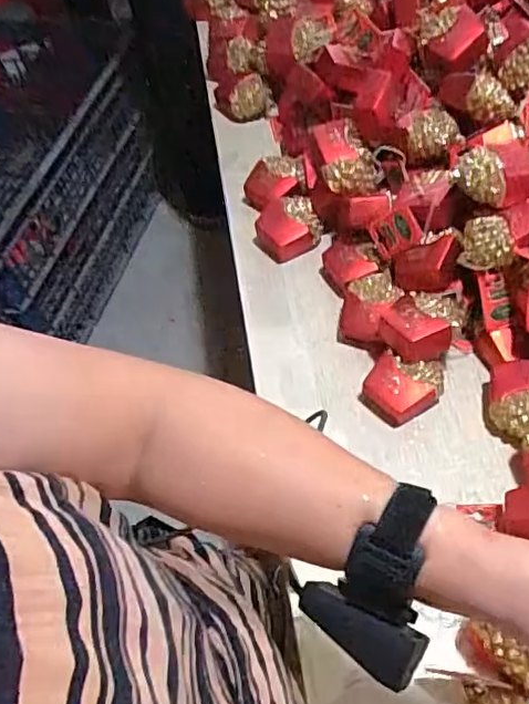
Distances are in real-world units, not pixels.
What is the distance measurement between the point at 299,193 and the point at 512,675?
0.60 m

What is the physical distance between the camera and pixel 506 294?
0.64 meters

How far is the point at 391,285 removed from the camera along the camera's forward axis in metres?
0.71

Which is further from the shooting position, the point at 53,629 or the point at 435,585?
the point at 435,585

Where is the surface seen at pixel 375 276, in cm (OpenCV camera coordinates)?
(13.1, -8.7, 72.3)

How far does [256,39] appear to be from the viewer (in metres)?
0.99

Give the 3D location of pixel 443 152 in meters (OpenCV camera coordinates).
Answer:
(0.210, -0.232, 0.723)

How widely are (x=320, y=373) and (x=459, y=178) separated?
0.855 ft

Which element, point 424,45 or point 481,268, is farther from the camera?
point 424,45

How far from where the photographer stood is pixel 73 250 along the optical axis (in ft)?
5.97

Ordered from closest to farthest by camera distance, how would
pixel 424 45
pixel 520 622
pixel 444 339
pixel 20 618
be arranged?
pixel 20 618
pixel 520 622
pixel 444 339
pixel 424 45

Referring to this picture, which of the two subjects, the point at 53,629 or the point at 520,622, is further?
the point at 520,622

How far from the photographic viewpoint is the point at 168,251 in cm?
186.7

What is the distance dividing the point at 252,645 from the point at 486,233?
0.45 m

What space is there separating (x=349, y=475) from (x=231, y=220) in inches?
24.62

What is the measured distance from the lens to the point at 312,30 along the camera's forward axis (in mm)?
900

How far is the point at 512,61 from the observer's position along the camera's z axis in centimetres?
70.3

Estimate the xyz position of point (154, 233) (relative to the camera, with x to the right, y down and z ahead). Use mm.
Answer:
(-294, -327, 1808)

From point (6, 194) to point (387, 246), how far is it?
1.62 metres

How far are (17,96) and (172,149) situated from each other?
674 mm

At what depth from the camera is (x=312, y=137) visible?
0.85 meters

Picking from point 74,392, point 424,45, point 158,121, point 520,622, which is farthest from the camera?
point 158,121

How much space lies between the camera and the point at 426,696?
513 mm
